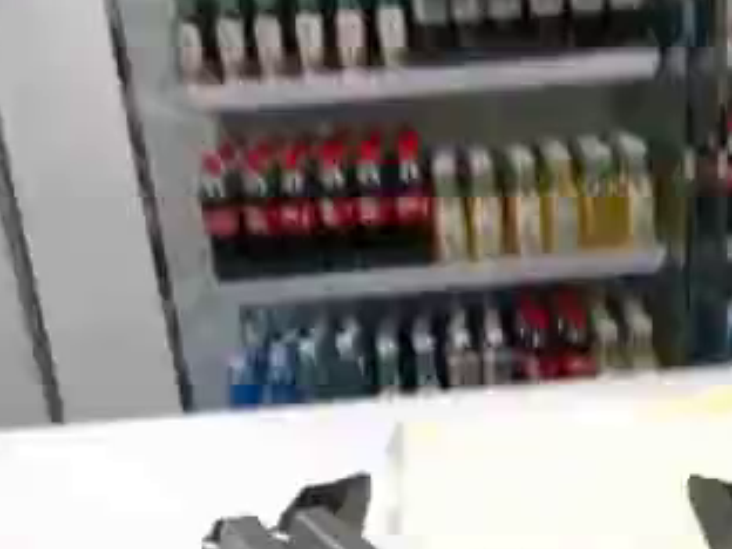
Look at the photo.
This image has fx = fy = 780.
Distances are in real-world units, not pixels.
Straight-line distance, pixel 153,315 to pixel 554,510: 6.2 feet.
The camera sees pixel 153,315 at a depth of 7.4 feet.
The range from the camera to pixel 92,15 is 6.9 feet.
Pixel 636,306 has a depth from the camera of 5.1 feet.
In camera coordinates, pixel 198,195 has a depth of 5.0 feet.
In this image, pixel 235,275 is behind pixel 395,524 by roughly 3.3 feet.
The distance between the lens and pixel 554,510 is 1.7 feet.
